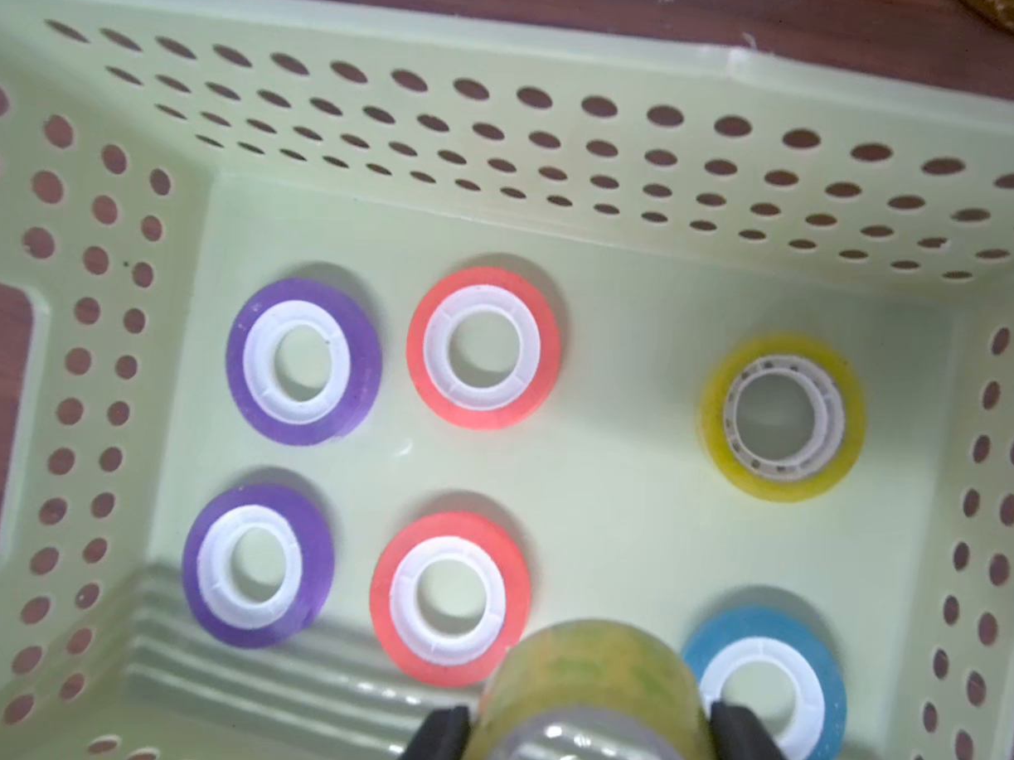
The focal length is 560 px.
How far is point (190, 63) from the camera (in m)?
0.142
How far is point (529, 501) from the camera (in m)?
0.202
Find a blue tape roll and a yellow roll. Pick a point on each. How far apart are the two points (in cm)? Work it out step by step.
Blue tape roll: at (753, 621), depth ≈ 19.0 cm
Yellow roll: at (808, 362), depth ≈ 18.3 cm
Difference across the image ≈ 8.3 cm
Depth difference = 19.0 - 18.3 = 0.7 cm
Straight-line distance = sqrt(difference across the image^2 + depth difference^2) = sqrt(8.3^2 + 0.7^2) = 8.3 cm
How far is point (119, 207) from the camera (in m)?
0.182
